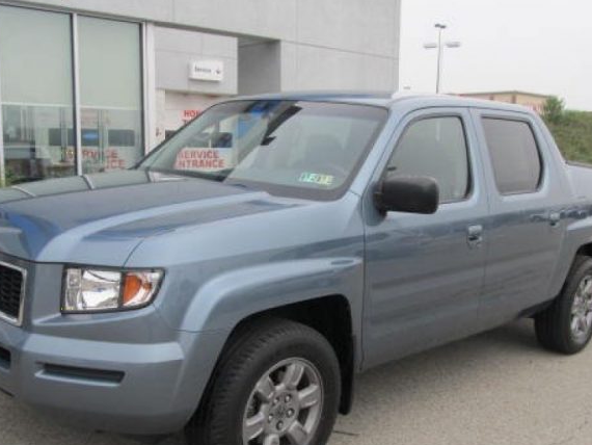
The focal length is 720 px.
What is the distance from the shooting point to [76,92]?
950 cm

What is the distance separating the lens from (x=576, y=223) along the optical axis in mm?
5392

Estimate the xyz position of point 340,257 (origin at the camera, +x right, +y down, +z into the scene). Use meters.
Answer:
(0.21, 0.17, 3.46)

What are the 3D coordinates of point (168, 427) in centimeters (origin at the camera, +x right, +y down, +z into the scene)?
(-51, 83, 286)

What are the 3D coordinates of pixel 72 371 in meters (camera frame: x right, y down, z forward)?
(-0.89, 0.59, 2.80)

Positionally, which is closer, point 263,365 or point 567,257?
point 263,365

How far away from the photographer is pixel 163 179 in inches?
158

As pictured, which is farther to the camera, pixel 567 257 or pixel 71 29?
pixel 71 29

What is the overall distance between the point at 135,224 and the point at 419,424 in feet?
7.06

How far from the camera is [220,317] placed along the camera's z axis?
2.91 m

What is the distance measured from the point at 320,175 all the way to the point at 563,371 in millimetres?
2682

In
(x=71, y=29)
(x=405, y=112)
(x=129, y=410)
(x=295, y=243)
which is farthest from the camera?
(x=71, y=29)

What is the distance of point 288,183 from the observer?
3.78 m

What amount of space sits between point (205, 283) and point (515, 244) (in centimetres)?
252

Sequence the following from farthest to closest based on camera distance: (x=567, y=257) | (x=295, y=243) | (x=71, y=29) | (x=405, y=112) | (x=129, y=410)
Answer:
(x=71, y=29)
(x=567, y=257)
(x=405, y=112)
(x=295, y=243)
(x=129, y=410)

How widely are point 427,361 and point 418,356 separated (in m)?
0.10

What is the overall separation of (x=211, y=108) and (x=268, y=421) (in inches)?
96.1

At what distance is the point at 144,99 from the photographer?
33.8 ft

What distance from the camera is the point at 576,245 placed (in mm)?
5396

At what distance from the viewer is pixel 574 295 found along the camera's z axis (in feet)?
18.0

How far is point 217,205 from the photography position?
331 centimetres

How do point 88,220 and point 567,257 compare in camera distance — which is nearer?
point 88,220

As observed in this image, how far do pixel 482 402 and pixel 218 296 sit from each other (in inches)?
93.6
